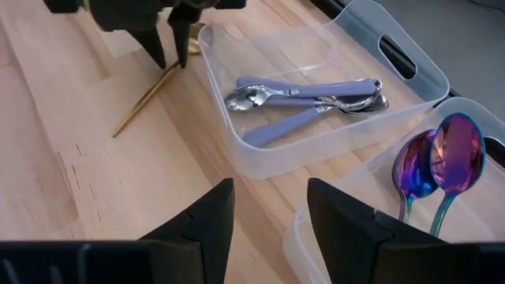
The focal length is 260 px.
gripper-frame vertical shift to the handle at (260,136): down 1.2 inches
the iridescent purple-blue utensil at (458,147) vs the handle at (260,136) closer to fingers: the handle
